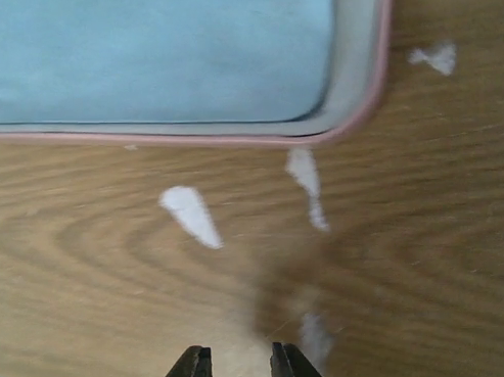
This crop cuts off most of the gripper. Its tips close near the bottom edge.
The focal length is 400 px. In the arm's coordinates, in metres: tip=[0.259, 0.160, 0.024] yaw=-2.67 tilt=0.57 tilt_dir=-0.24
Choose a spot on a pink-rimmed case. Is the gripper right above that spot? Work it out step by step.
Pink-rimmed case: at (362, 4)
Where the gripper would land: (262, 348)
Gap right in the picture ≈ 0.026 m
Gap up in the picture ≈ 0.082 m
Picture right, in the arm's axes = (cos(yaw), sin(yaw)) = (cos(-2.67), sin(-2.67)) = (-0.891, -0.454)
Picture up, in the arm's axes = (-sin(yaw), cos(yaw)) = (0.454, -0.891)
Move = gap right * picture right + gap up * picture up = 0.026 * (-0.891, -0.454) + 0.082 * (0.454, -0.891) = (0.014, -0.085) m
Goal = tip + move = (0.259, 0.160) + (0.014, -0.085) = (0.273, 0.075) m
Distance to move = sqrt(0.014^2 + (-0.085)^2) = 0.086 m
Lined up (within 0.02 m)? 0.086 >= 0.02, so no
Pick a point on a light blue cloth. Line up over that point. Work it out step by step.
Light blue cloth: at (26, 52)
Where the gripper would land: (262, 348)
Gap right in the picture ≈ -0.076 m
Gap up in the picture ≈ 0.087 m
Picture right, in the arm's axes = (cos(yaw), sin(yaw)) = (cos(-2.67), sin(-2.67)) = (-0.891, -0.454)
Picture up, in the arm's axes = (-sin(yaw), cos(yaw)) = (0.454, -0.891)
Move = gap right * picture right + gap up * picture up = -0.076 * (-0.891, -0.454) + 0.087 * (0.454, -0.891) = (0.107, -0.043) m
Goal = tip + move = (0.259, 0.160) + (0.107, -0.043) = (0.366, 0.117) m
Distance to move = sqrt(0.107^2 + (-0.043)^2) = 0.115 m
Lined up before moving (within 0.02 m)? 0.115 >= 0.02, so no
